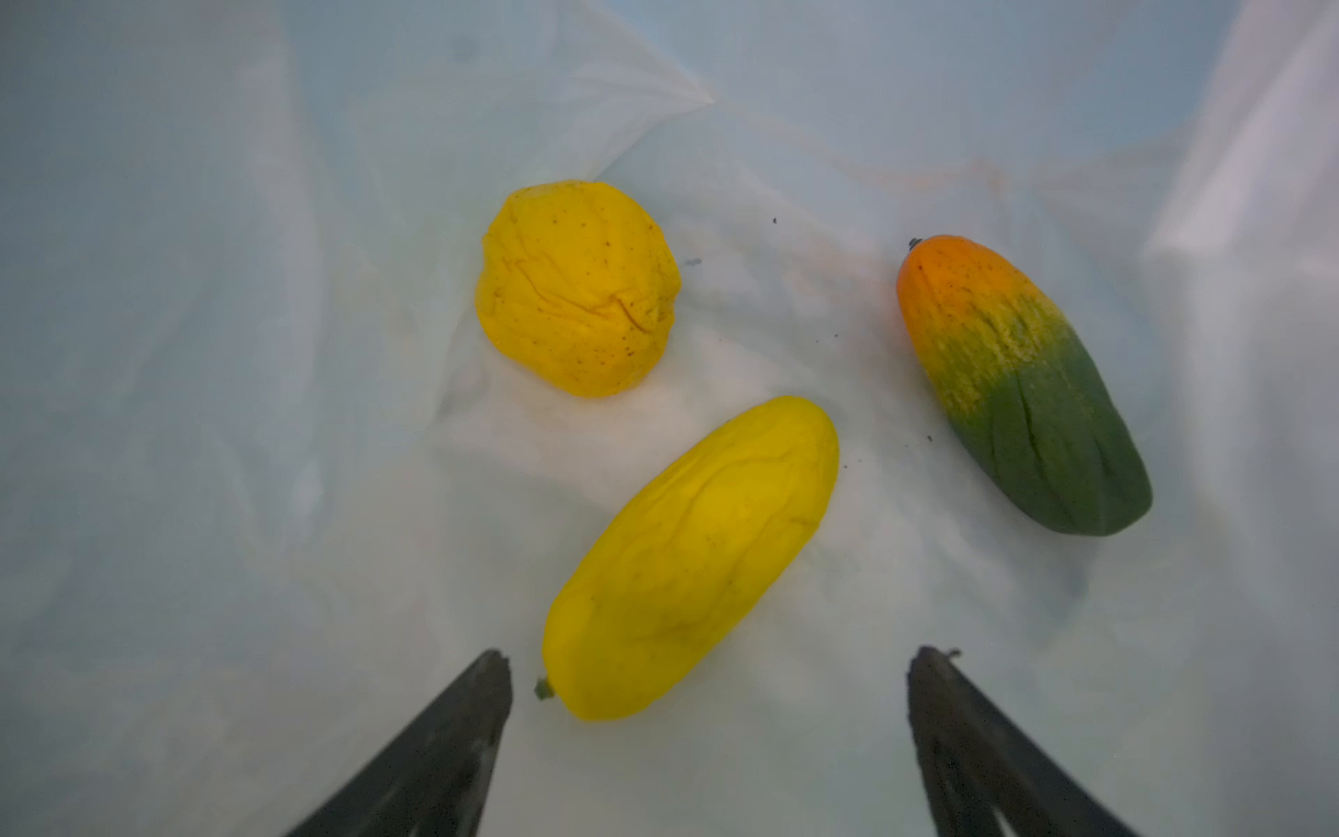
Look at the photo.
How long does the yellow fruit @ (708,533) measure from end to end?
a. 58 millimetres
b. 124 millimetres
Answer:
b
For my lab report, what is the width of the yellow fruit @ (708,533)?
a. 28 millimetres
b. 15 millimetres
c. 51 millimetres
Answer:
c
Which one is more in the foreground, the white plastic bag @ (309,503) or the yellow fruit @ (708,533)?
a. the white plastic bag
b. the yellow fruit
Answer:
b
